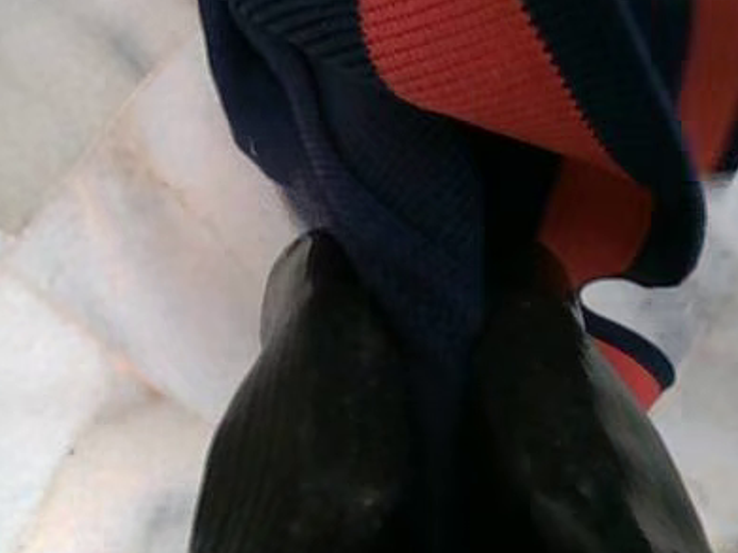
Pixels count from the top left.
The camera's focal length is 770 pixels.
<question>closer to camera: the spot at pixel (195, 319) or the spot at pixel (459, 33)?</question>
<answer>the spot at pixel (459, 33)</answer>
